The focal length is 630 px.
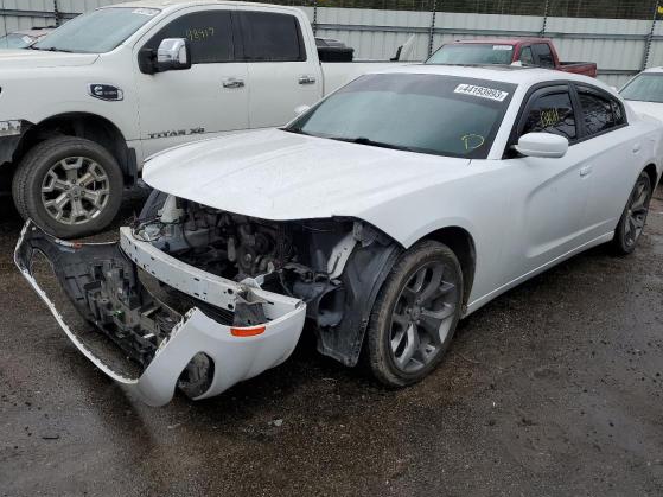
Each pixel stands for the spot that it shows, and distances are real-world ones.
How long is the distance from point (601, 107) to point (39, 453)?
14.6 ft

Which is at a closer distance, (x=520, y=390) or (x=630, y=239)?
(x=520, y=390)

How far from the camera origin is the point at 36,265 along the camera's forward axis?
15.2 ft

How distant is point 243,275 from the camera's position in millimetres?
3335

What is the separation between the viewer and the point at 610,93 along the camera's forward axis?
16.6ft

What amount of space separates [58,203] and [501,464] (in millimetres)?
4067

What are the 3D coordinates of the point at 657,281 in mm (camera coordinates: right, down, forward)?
(2638, 268, 5136)

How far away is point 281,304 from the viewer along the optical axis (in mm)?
2761

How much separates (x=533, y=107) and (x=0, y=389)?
349 centimetres

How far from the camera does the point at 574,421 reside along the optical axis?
10.4 ft

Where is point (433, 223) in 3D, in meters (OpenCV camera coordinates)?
(0.51, -0.12, 3.14)

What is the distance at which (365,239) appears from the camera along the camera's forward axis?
2956mm

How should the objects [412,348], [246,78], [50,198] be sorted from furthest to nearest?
[246,78] → [50,198] → [412,348]

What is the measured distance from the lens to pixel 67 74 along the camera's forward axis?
5.11 metres

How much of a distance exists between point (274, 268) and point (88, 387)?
115 centimetres

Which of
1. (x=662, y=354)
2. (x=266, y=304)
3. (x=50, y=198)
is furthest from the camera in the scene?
(x=50, y=198)

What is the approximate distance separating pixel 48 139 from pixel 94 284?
2.31m

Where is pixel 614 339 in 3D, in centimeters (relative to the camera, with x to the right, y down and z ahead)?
(182, 58, 407)

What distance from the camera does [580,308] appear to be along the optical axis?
451 centimetres

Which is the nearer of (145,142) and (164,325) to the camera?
(164,325)

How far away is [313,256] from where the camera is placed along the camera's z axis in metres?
3.08

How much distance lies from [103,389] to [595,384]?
264cm
